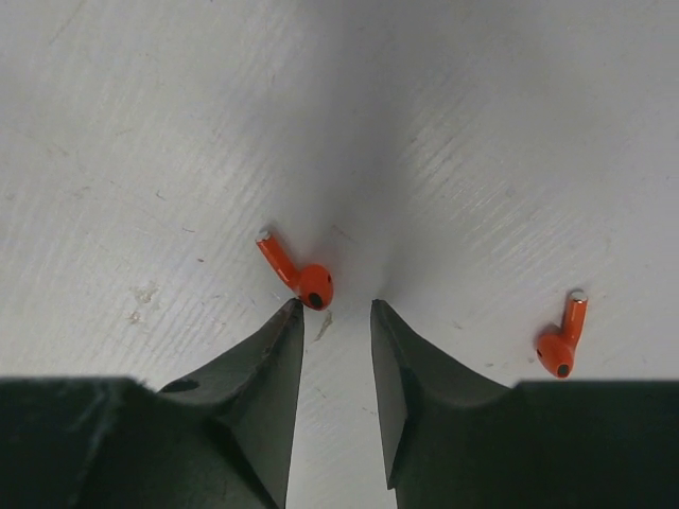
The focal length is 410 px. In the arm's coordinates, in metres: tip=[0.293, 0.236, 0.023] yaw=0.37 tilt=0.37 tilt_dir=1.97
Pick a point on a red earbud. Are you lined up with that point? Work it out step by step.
Red earbud: pixel (310, 283)
Where the gripper would land: (337, 299)
Gap right in the image ≈ -0.010 m
Gap up in the image ≈ 0.010 m
Image right, in the arm's axes = (cos(yaw), sin(yaw)) = (cos(0.37), sin(0.37)) = (0.932, 0.362)
Image up, in the arm's axes = (-sin(yaw), cos(yaw)) = (-0.362, 0.932)
Move = gap right × image right + gap up × image up = -0.010 × (0.932, 0.362) + 0.010 × (-0.362, 0.932) = (-0.013, 0.006) m
Goal = tip + move = (0.293, 0.236) + (-0.013, 0.006) = (0.280, 0.242) m
Distance to move = √((-0.013)² + 0.006²) = 0.014 m
Lined up (within 0.02 m)? 0.014 < 0.02, so yes
